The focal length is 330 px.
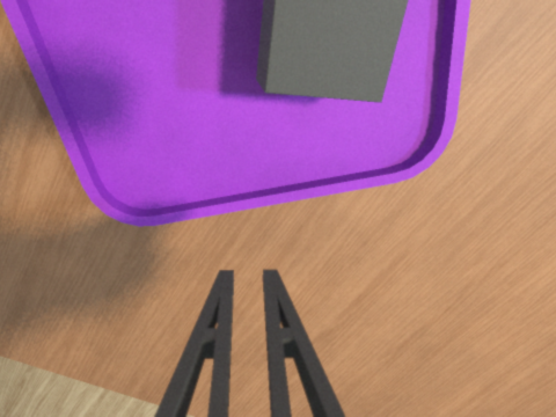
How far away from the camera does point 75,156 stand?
159 mm

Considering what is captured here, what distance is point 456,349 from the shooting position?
28.4 centimetres

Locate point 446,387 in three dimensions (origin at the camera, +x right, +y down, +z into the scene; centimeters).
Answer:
(14.6, 15.6, 30.7)

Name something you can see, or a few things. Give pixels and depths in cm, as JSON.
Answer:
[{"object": "block", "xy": [329, 48], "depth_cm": 12.0}, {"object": "tray", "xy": [205, 116], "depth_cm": 16.9}]

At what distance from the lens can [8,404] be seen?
51.45 inches

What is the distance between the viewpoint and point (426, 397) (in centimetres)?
31.1

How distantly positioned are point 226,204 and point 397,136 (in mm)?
101

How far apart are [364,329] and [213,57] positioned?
8.52 inches

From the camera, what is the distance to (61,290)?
20.9cm

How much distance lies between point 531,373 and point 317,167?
283mm

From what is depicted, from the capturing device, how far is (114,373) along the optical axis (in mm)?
251

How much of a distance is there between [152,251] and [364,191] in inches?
5.36

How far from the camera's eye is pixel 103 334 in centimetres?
23.1

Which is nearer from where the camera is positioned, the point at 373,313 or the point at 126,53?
the point at 126,53

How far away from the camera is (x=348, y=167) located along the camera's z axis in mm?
193

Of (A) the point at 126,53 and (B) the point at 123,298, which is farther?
(B) the point at 123,298

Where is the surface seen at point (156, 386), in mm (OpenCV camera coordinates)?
(-99, 144, 263)
